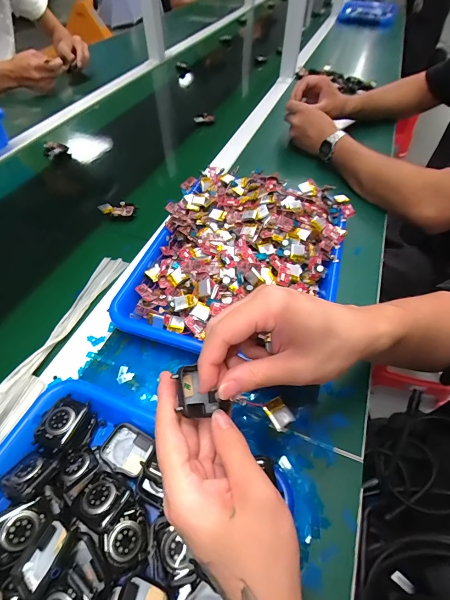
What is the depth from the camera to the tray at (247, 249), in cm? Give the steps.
Opposite edges: (113, 300), (335, 299)
Real size across the line of sight ≈ 30.3 cm
Size in pixels = √((335 − 113)² + (300 − 299)²) = 222 px
Focal length ≈ 310 px
Depth = focal length × real size ÷ size in pixels = 310 × 30.3 ÷ 222 = 42.3 cm
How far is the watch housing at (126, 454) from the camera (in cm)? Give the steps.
Opposite edges: (138, 429), (114, 472)
Real size across the line of sight ≈ 4.5 cm
Size in pixels = √((138 − 114)² + (472 − 429)²) = 49 px
Depth = focal length × real size ÷ size in pixels = 310 × 4.5 ÷ 49 = 28.5 cm
